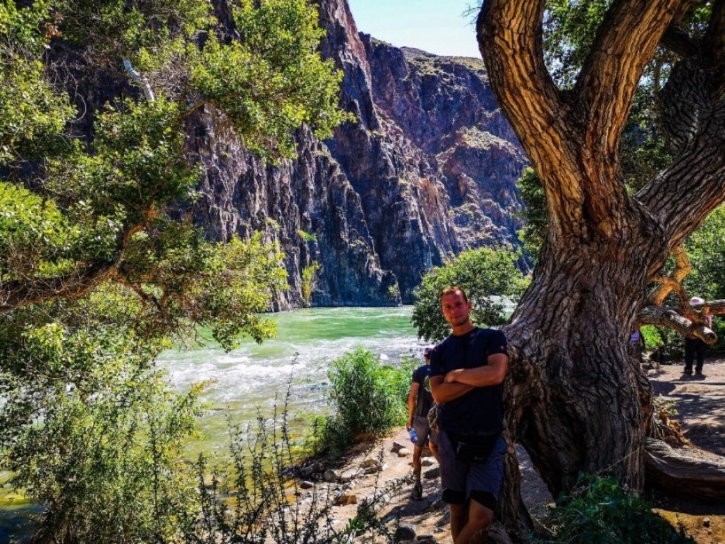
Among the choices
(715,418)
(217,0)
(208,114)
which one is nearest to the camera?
(715,418)

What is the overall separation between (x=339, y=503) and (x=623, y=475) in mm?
4154

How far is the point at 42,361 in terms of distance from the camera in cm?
443

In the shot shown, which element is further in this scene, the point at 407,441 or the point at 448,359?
the point at 407,441

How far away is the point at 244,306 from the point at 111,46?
581 cm

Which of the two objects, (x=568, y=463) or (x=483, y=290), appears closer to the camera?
(x=568, y=463)

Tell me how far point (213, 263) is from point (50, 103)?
3045 millimetres

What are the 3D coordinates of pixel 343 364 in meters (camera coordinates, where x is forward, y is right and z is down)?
(9.88, -0.44, 2.12)

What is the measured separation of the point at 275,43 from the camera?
7.27 meters

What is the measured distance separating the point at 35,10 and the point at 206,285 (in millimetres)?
4254

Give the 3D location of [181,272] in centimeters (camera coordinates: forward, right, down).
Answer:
(618, -262, 1)

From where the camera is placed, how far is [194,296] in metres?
6.62

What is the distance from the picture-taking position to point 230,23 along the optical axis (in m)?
53.7

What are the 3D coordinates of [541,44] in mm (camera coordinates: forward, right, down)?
(3236, 1334, -1697)

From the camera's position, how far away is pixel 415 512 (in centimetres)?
524

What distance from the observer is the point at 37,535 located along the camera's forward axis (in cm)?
455

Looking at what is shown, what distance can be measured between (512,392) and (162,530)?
125 inches

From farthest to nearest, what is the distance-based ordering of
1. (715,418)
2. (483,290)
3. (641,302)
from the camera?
(483,290), (715,418), (641,302)

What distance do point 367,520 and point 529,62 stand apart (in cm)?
331

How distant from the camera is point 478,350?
299cm

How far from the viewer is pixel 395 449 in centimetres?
859

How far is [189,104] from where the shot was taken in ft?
27.1
